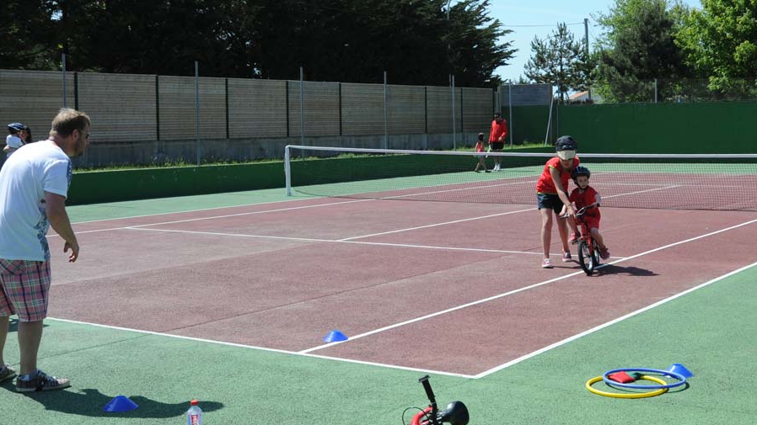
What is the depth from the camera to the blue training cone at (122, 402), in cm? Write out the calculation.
Edge pixels: (103, 407), (138, 407)
Physical size across the line of sight ≈ 22.1 cm
Size in the image = 138 - 103 = 35 px
Focal length ≈ 1000 px
Depth = focal length · physical size / size in the image = 1000 · 22.1 / 35 = 631.4 cm
